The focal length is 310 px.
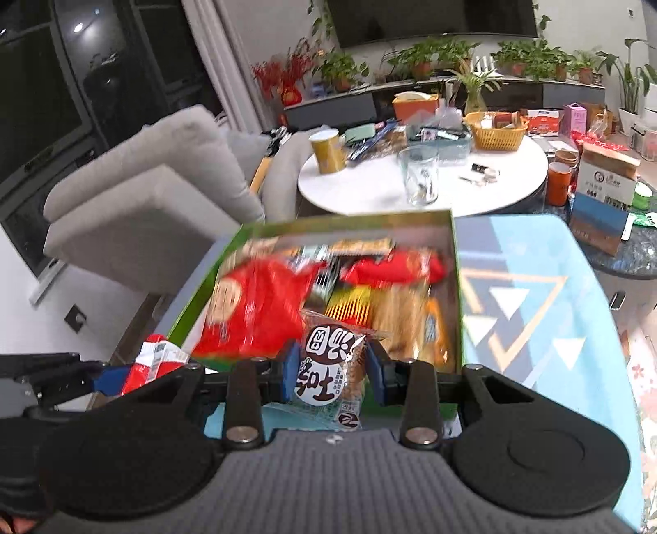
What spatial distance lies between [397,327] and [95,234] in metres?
0.61

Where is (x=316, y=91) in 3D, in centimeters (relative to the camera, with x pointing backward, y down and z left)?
(-205.2, -139.3, 11.7)

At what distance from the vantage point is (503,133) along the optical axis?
2.251 feet

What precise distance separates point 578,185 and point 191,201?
77.5 cm

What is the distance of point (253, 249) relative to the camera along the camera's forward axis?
33.0 cm

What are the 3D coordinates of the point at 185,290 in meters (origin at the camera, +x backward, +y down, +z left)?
(-0.449, 0.028, 0.234)

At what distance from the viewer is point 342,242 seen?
1.088 ft

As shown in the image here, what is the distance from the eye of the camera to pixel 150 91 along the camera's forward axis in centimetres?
134.8

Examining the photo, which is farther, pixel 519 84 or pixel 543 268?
pixel 519 84

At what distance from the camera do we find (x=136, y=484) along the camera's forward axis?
3.4 centimetres

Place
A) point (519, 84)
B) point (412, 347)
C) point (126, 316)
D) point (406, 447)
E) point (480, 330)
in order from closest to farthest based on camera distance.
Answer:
1. point (406, 447)
2. point (412, 347)
3. point (480, 330)
4. point (126, 316)
5. point (519, 84)

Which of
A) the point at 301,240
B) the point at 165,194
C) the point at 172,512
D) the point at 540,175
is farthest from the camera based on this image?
the point at 540,175

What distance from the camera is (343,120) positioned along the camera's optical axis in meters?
2.08

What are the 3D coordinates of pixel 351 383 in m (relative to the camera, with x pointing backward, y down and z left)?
(-0.124, 0.047, -0.008)

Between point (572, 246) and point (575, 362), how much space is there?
0.17 meters

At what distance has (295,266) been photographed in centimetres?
29.4

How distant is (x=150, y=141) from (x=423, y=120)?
70.0 cm

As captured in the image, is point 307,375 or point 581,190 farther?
point 581,190

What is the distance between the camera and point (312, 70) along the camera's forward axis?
1949 mm

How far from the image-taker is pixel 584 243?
515mm

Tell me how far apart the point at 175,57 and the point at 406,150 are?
6.280ft

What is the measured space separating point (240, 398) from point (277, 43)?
100.80 inches

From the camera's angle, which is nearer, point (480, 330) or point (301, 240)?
point (480, 330)
